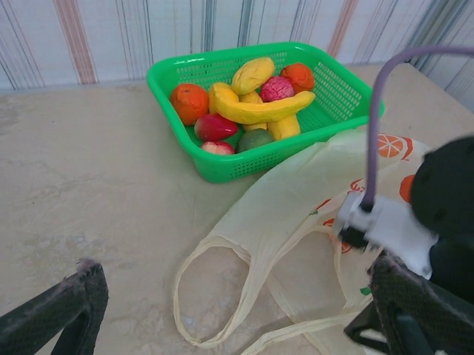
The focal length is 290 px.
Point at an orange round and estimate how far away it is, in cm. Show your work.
Position in the image: (189, 99)
Opposite edges: (180, 84), (200, 116)
Apparent size = √((200 − 180)² + (116 − 84)²) = 38 px
Real size ≈ 6.5 cm
Distance from the camera = focal length × real size / apparent size = 290 × 6.5 / 38 = 49.6 cm
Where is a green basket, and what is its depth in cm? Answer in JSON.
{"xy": [339, 107], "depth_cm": 57.9}
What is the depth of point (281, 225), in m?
0.416
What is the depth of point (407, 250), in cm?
21.6
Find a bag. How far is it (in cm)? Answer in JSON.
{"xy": [300, 281], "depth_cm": 38.1}
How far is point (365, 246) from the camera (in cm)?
22.7
